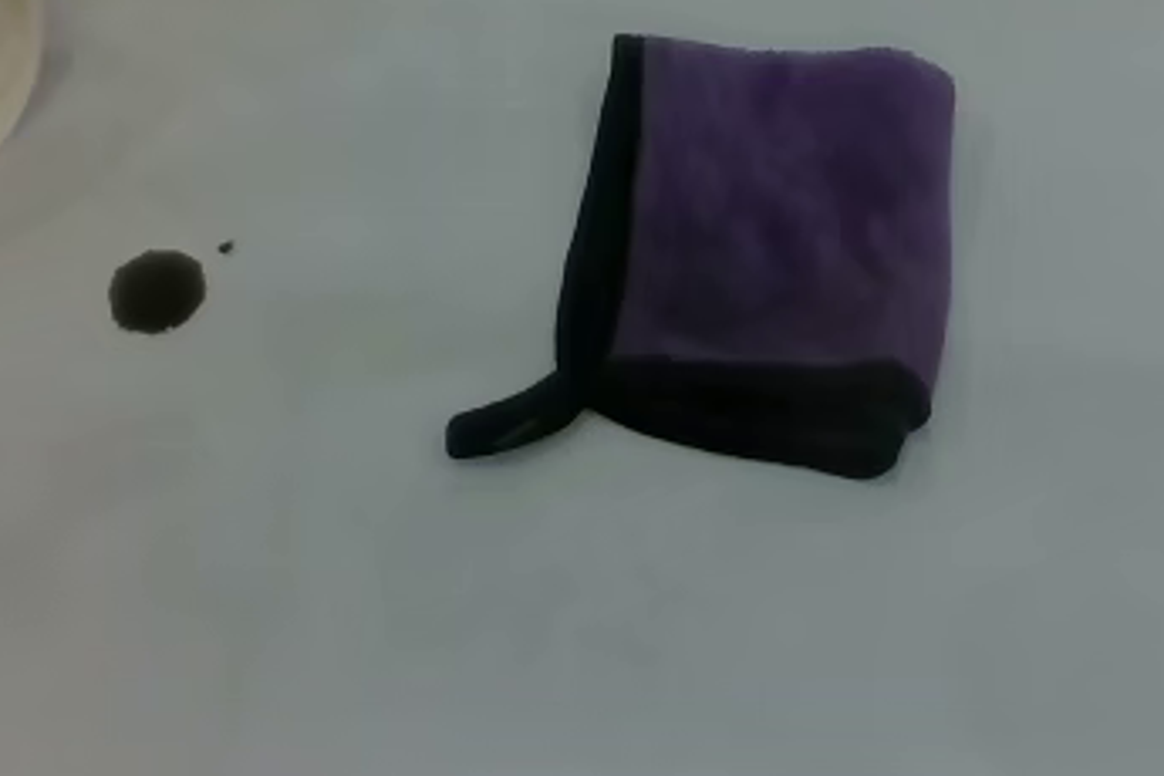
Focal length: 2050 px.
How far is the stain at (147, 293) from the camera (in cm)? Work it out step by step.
Real size ≈ 2.6 cm
Edge pixels: (109, 293), (204, 293)
Size in the image = 204 − 109 = 95 px
Depth = focal length × real size / size in the image = 2050 × 2.6 / 95 = 56.1 cm
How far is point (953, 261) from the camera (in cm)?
57.0
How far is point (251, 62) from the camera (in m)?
0.612
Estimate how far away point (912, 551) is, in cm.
52.7
